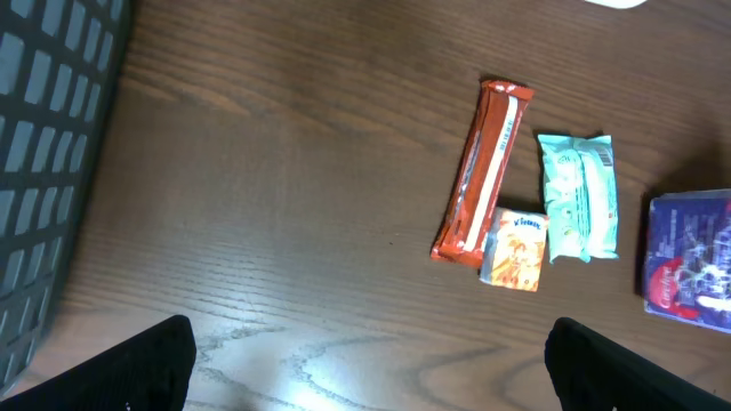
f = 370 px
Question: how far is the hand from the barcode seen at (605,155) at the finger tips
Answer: 33.4 centimetres

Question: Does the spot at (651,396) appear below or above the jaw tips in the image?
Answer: below

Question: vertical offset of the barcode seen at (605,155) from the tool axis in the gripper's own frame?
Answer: down: 3.4 centimetres

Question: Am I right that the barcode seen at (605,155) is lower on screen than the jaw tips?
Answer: no

